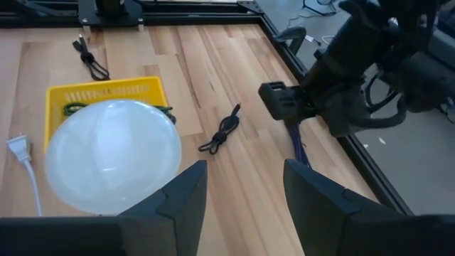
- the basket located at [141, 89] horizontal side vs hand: Left
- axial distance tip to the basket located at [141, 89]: 27.2 cm
